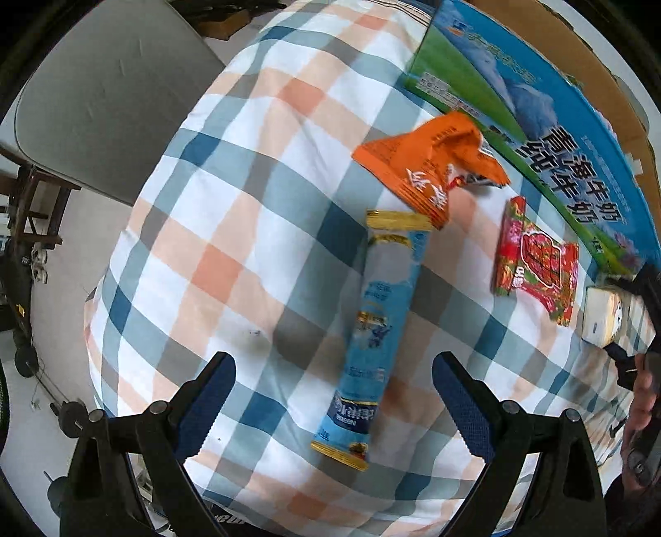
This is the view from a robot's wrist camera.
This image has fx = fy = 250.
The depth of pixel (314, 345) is 16 centimetres.
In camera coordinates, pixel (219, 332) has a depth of 16 centimetres.
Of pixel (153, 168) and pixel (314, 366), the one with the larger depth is pixel (153, 168).
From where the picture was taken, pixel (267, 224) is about 16 centimetres away.
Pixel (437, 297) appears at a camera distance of 17 centimetres.
